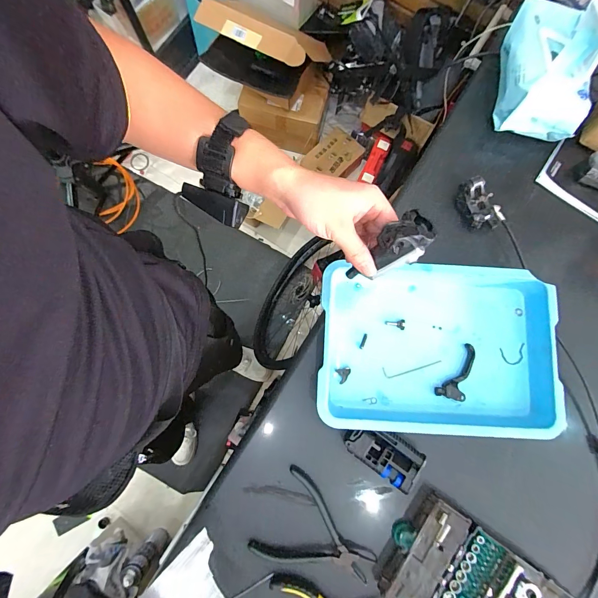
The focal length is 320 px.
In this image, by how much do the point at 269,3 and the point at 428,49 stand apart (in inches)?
24.39

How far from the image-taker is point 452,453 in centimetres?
45.5

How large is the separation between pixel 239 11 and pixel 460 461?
56.11 inches

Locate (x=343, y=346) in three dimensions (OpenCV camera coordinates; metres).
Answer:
(0.064, 0.068, 0.464)

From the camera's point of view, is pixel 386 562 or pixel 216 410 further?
pixel 216 410

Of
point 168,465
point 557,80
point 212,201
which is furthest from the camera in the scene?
point 168,465

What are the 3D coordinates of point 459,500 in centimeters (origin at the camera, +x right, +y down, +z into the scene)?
(21.7, 27.4, 43.5)

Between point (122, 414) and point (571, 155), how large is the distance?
2.392ft

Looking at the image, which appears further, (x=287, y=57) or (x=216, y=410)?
(x=216, y=410)

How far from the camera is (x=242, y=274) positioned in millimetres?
1386

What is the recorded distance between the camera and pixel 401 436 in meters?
0.433

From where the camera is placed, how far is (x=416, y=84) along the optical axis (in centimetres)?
111.0

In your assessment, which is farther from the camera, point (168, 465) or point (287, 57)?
point (168, 465)

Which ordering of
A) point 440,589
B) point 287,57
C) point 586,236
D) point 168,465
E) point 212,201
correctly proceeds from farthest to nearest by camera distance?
point 168,465
point 287,57
point 586,236
point 440,589
point 212,201

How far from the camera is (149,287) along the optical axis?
341 mm

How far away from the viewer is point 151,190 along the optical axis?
1439 mm

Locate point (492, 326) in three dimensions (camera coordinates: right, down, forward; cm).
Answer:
(28.5, 4.0, 47.2)

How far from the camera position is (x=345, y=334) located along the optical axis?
1.529ft

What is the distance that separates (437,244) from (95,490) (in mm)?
558

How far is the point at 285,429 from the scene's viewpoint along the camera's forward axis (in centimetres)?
44.9

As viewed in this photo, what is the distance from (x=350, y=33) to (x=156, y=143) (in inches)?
50.19

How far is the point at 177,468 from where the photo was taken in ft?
3.940
